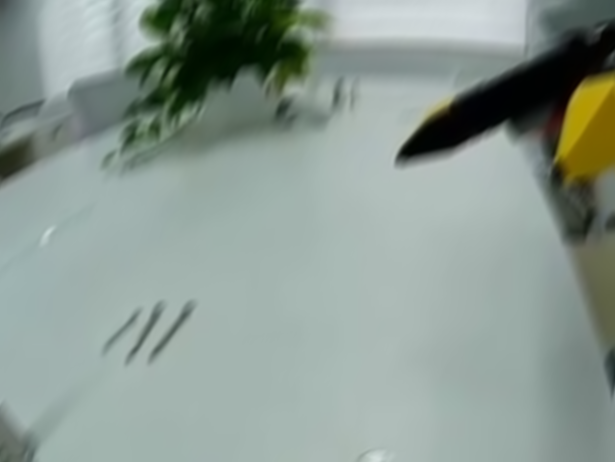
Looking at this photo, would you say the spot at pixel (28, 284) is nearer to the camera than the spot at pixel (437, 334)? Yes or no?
No

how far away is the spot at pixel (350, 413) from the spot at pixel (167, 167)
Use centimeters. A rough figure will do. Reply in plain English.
The spot at pixel (350, 413) lies at a distance from the spot at pixel (167, 167) of about 57 cm.

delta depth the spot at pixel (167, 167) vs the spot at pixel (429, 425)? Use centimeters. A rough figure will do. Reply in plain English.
With the spot at pixel (429, 425) set to zero depth, the spot at pixel (167, 167) sits at 49 cm.

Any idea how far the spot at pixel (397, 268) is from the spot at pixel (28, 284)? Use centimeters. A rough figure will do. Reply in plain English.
In the real scene, the spot at pixel (397, 268) and the spot at pixel (28, 284) are separated by 35 cm, point to point.

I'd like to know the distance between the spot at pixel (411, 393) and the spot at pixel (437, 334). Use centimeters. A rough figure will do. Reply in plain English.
The Euclidean distance from the spot at pixel (411, 393) to the spot at pixel (437, 334) measures 5 cm.

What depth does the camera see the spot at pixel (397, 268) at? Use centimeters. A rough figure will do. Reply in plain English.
Relative to the camera, the spot at pixel (397, 268) sits at a depth of 31 cm.

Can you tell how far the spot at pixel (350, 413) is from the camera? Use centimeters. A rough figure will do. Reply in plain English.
The camera is separated from the spot at pixel (350, 413) by 19 cm.

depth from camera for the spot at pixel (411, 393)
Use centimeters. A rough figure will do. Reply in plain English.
The camera sees the spot at pixel (411, 393) at a depth of 19 cm.

